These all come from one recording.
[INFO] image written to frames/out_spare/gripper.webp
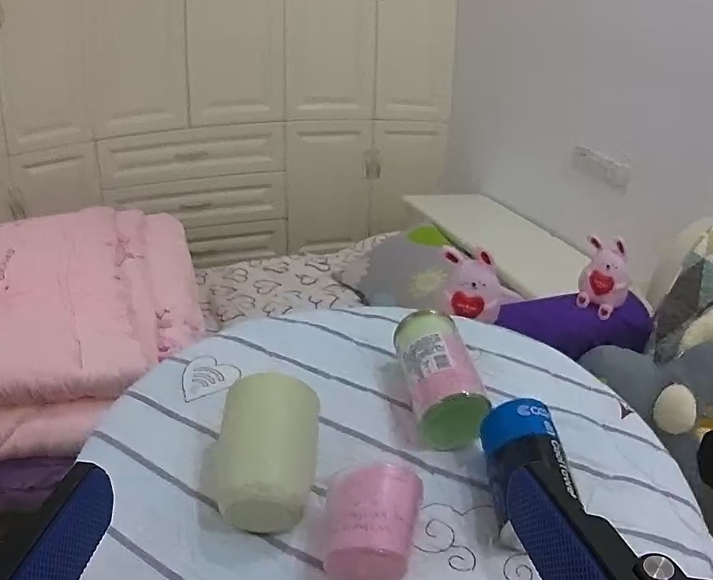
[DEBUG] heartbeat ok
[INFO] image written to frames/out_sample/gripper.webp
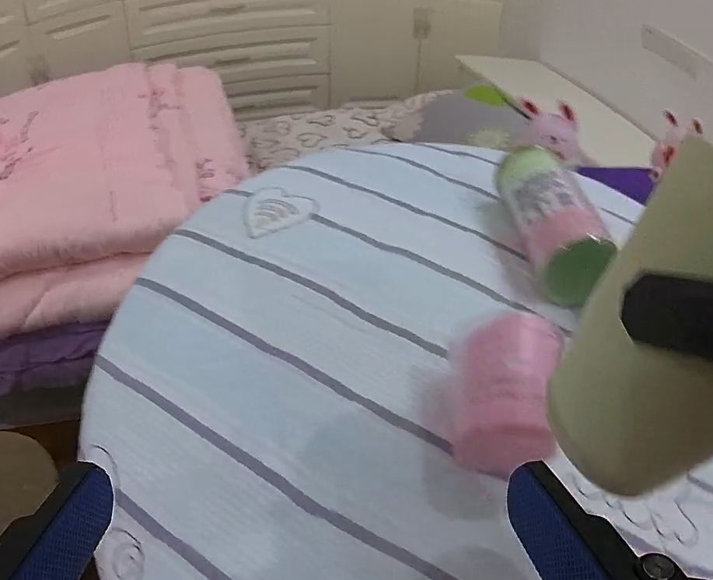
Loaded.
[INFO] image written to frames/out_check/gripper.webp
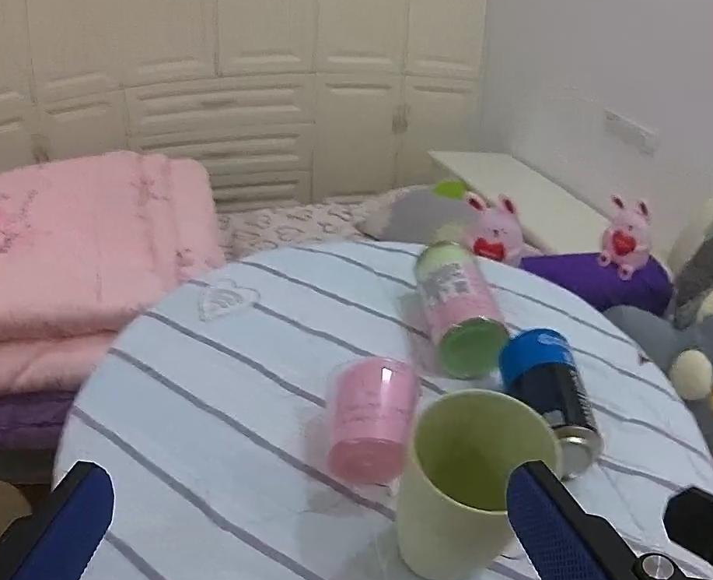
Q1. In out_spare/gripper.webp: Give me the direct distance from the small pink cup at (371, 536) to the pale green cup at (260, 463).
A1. roughly 91 millimeters

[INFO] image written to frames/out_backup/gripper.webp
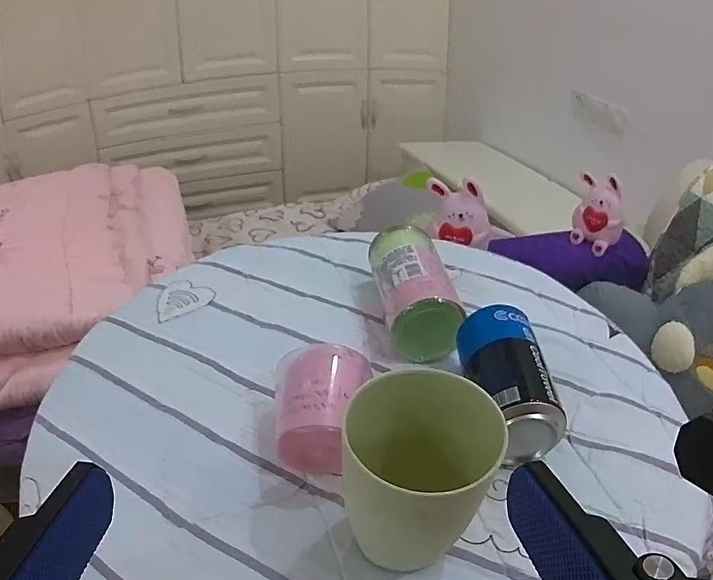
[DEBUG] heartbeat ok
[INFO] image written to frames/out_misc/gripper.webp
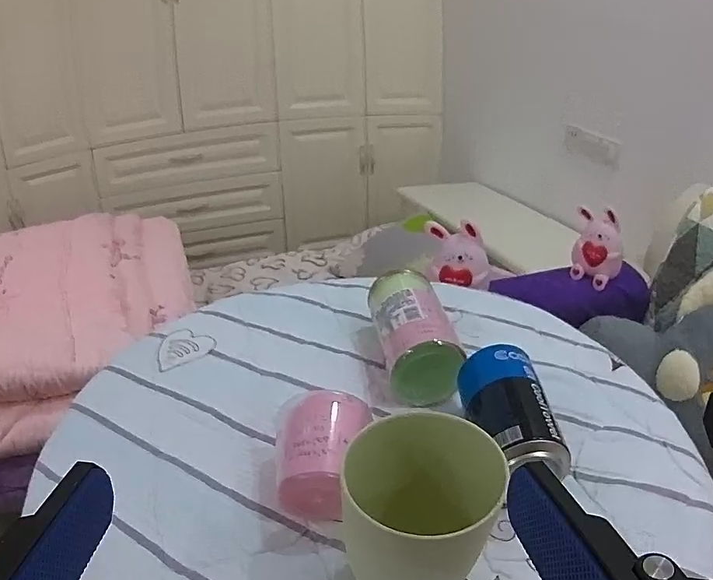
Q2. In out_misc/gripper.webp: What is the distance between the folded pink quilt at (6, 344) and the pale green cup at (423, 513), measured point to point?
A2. roughly 849 millimeters

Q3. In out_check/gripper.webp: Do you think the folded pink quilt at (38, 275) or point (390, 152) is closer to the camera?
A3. the folded pink quilt at (38, 275)

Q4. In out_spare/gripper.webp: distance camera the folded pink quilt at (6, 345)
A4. roughly 724 millimeters

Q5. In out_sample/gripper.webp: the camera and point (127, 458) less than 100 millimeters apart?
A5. no

